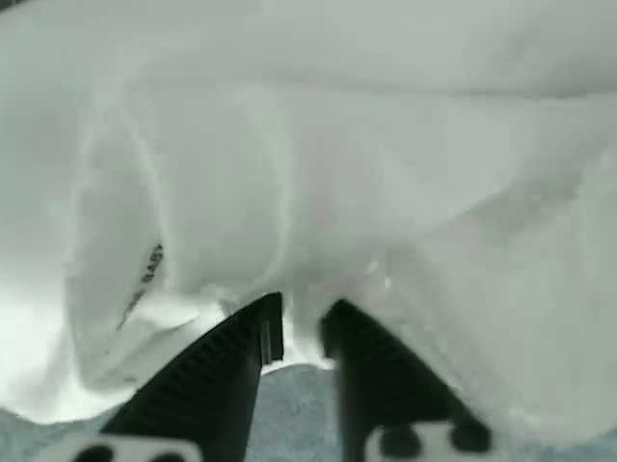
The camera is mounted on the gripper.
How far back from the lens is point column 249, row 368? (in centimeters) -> 12.9
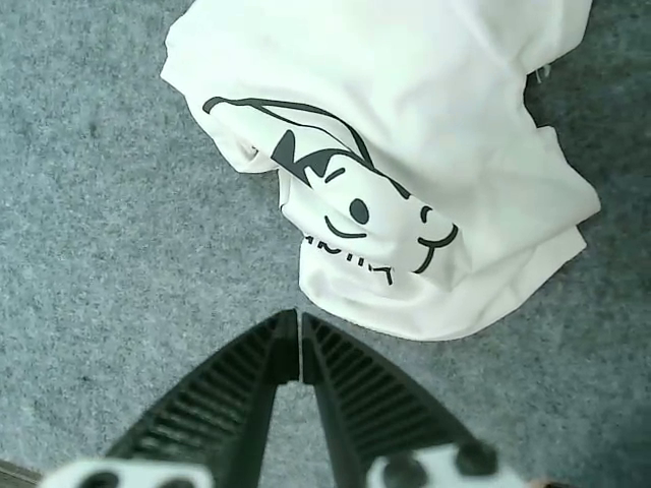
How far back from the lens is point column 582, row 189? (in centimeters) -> 18.6
